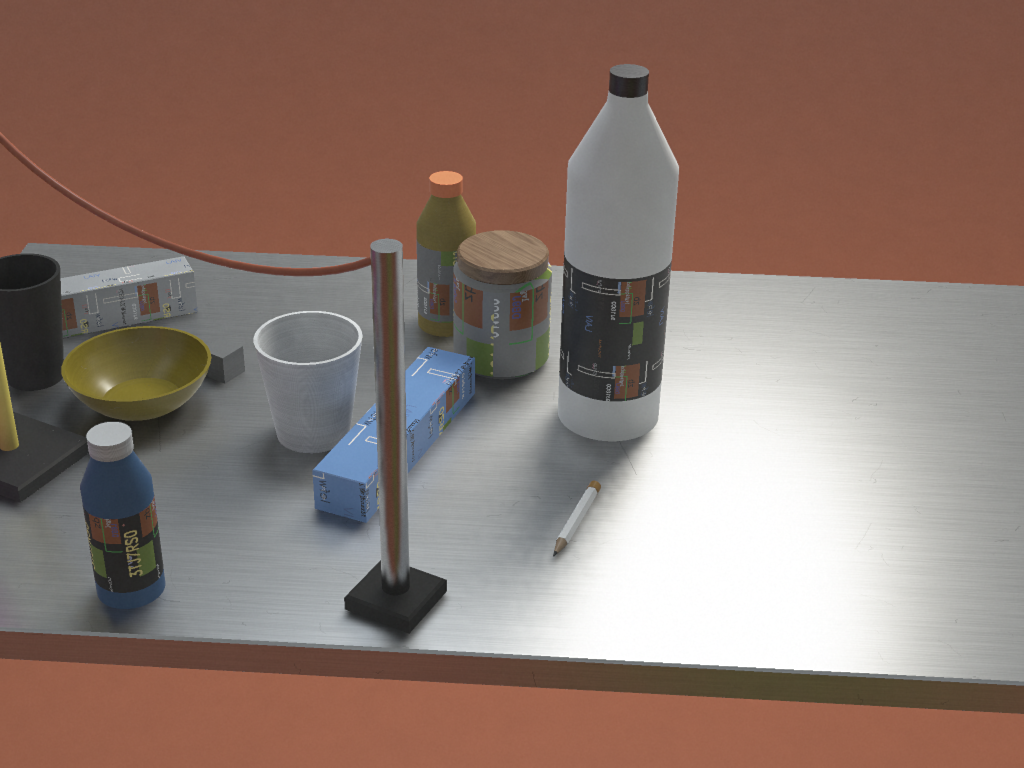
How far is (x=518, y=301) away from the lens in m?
1.321

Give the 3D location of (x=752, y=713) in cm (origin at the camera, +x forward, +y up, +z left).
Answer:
(222.5, -48.3, -35.3)

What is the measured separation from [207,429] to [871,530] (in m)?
0.554

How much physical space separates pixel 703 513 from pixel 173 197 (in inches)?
107.78

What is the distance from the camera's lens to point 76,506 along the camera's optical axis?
3.913 feet

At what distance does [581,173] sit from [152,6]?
4.090 m

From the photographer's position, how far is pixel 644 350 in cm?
124.6

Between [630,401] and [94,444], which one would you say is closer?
[94,444]

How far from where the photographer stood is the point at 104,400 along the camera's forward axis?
1.250m

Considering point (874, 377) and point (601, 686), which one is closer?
point (601, 686)

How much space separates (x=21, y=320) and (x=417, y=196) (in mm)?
2479

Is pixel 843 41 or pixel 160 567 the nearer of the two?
pixel 160 567

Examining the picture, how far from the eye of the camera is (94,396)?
4.114 feet

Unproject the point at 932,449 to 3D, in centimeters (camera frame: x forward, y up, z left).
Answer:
(128.4, -5.5, -35.6)

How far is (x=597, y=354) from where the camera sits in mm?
1243

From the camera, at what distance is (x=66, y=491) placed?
120.9 cm

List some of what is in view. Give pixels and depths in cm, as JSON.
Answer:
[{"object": "pencil", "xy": [577, 516], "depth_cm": 117.8}, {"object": "bottle", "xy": [440, 251], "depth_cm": 138.3}]

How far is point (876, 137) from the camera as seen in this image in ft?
13.466
